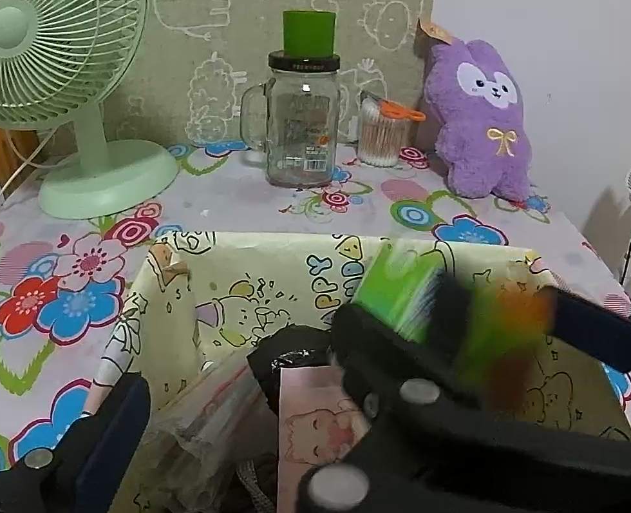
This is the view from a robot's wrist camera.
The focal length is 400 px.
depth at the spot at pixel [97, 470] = 7 cm
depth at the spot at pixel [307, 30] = 33 cm
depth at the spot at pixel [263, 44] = 44 cm
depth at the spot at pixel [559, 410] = 14 cm
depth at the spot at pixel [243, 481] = 13 cm
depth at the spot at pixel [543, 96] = 52 cm
